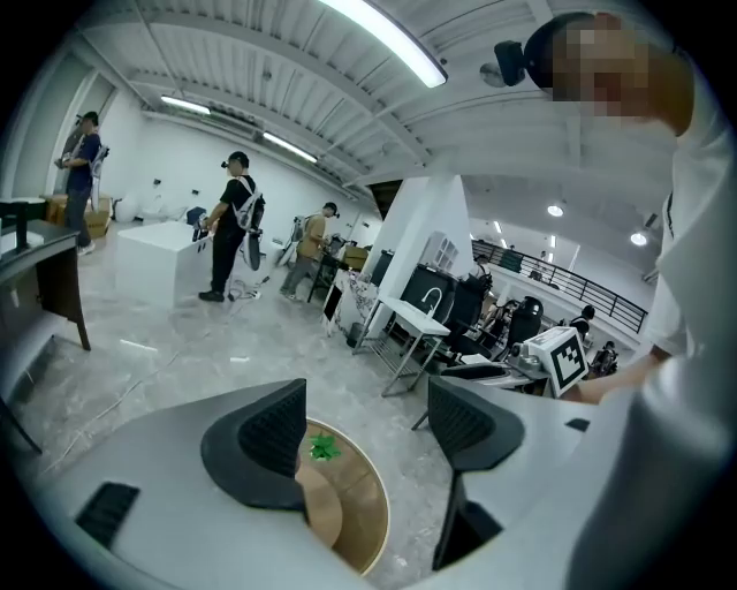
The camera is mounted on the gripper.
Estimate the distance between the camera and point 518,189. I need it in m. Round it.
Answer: 4.6
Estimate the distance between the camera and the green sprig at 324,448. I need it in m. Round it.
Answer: 0.4
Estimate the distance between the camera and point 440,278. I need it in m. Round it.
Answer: 2.1
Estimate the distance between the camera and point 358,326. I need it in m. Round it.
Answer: 2.2
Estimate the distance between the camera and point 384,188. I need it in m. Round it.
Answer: 3.6
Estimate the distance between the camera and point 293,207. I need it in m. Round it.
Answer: 4.2
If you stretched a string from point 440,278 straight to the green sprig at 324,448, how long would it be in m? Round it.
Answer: 2.0
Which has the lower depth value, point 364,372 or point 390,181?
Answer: point 364,372
